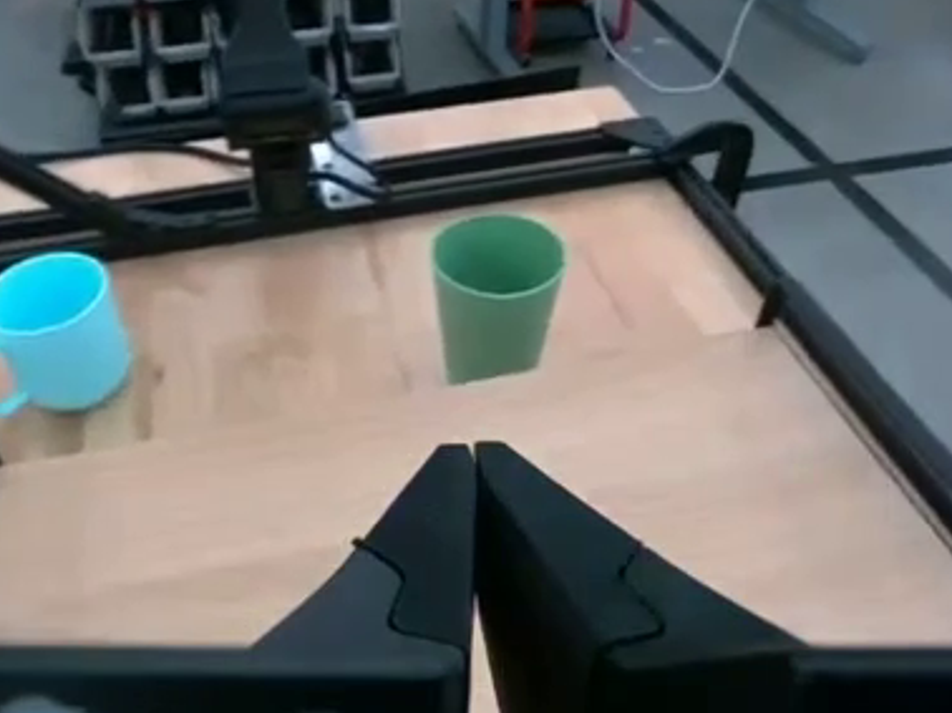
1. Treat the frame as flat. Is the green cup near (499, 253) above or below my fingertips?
In the frame, the green cup near (499, 253) is above the fingertips.
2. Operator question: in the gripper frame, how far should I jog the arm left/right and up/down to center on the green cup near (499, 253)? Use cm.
You'd move 6 cm to the right and 8 cm down.
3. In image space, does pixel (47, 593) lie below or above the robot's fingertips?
Pixel (47, 593) appears below the robot's fingertips in the 2D image.
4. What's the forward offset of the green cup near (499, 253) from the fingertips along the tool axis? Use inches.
17 in more.
